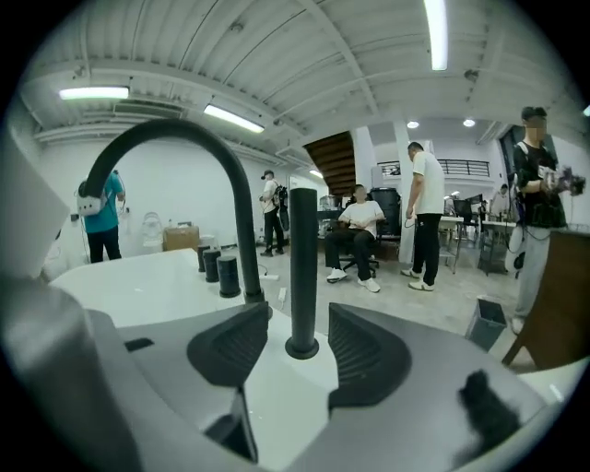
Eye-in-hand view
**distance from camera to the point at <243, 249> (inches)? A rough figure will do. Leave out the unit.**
7

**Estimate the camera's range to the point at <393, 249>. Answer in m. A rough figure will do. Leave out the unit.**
2.18

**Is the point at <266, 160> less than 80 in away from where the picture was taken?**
No

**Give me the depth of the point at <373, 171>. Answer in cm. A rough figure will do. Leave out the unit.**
356

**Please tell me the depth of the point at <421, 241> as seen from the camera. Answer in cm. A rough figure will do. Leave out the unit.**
129

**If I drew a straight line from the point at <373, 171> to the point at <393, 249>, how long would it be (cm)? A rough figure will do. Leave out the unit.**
257

